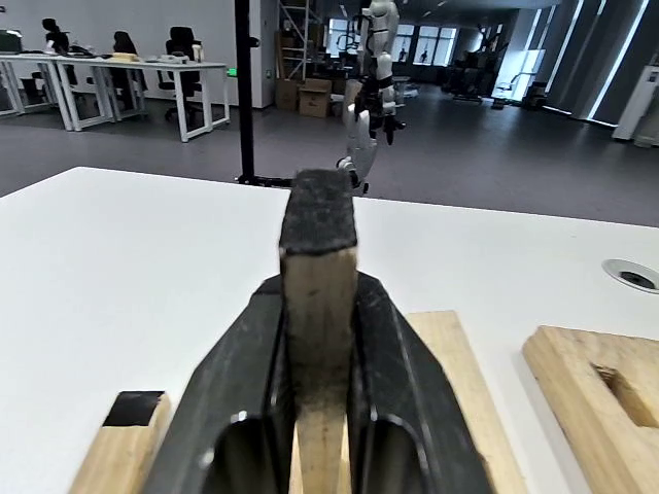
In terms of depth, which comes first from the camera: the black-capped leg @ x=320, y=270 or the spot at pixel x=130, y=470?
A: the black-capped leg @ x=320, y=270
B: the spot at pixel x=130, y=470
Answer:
A
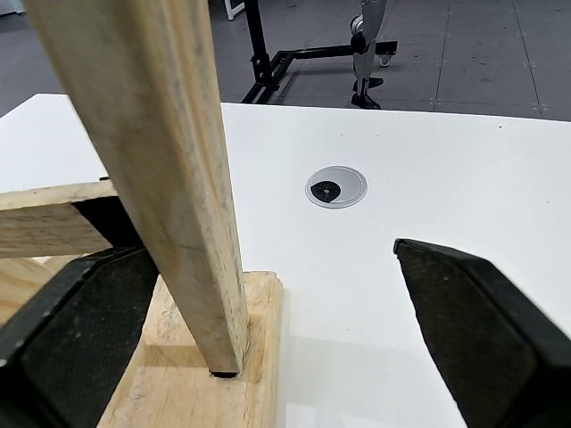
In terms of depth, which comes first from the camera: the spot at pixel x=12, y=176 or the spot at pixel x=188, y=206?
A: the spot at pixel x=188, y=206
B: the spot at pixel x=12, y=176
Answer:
A
